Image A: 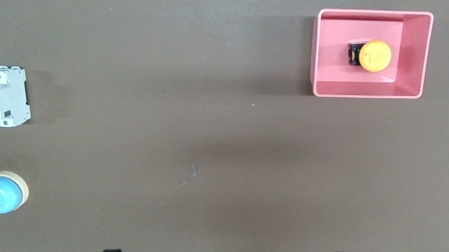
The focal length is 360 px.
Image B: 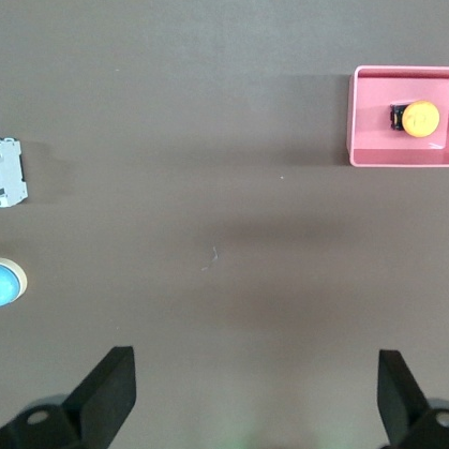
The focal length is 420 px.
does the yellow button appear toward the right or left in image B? right
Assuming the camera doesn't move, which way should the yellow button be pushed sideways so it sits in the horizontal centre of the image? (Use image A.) left
